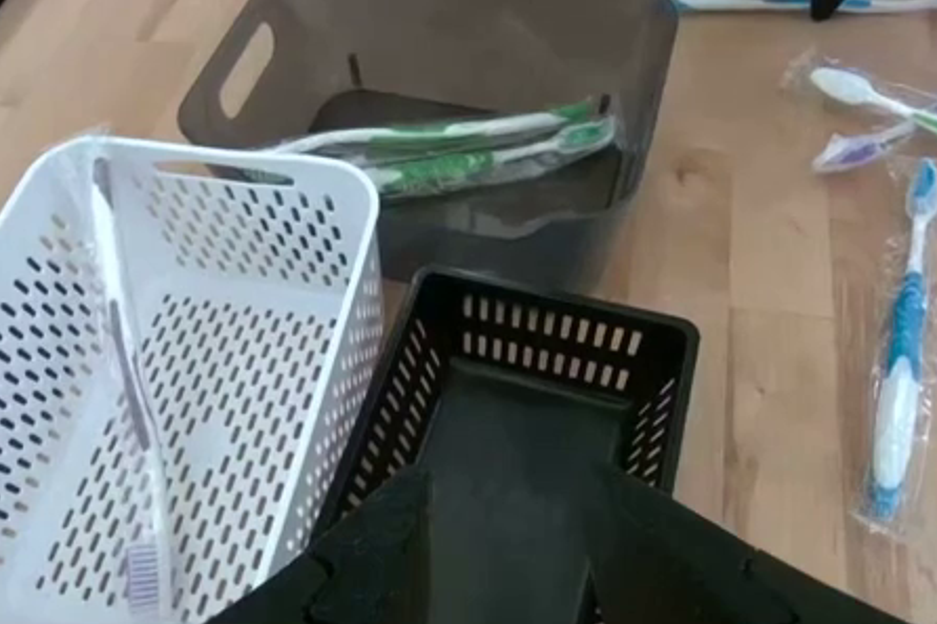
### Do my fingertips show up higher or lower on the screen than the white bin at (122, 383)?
In the picture, the fingertips appear lower than the white bin at (122, 383).

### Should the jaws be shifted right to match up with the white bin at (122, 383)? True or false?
False

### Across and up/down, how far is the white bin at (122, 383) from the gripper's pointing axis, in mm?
Move 137 millimetres left and 42 millimetres down.

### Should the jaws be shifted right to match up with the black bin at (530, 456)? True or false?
True

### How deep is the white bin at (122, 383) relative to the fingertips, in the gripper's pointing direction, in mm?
Around 154 millimetres forward.

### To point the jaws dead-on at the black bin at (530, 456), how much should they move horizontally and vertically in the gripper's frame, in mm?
You'd move 27 millimetres right and 79 millimetres down.

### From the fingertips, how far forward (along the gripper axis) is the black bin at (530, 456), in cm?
Close to 16.3 centimetres.

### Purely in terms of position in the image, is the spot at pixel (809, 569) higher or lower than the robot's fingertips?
In the image, the spot at pixel (809, 569) appears lower than the robot's fingertips.

